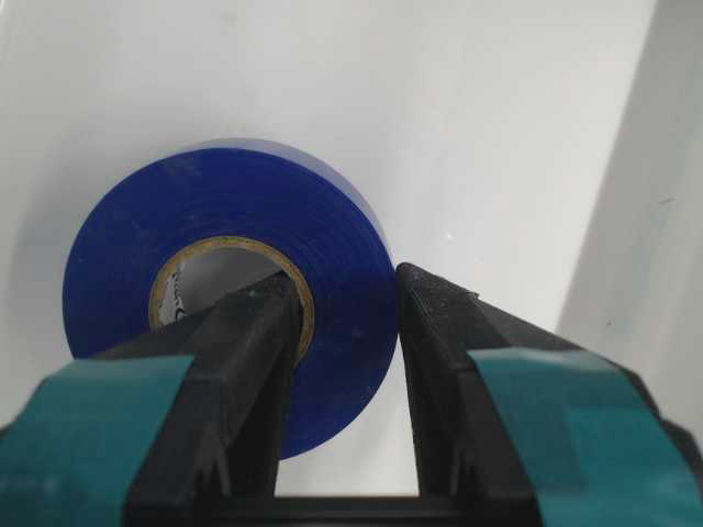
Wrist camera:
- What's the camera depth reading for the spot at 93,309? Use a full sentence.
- The camera is separated from the spot at 93,309 by 138 millimeters.
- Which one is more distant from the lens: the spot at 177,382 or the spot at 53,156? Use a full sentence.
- Of the spot at 177,382 and the spot at 53,156, the more remote from the camera is the spot at 53,156.
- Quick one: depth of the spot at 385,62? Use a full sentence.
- The distance from the camera to the spot at 385,62 comes out to 175 millimeters.
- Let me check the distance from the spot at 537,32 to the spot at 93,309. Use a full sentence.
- The segment joining the spot at 537,32 and the spot at 93,309 has a length of 123 millimeters.
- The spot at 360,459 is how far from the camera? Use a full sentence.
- The estimated depth of the spot at 360,459 from the camera is 186 millimeters.
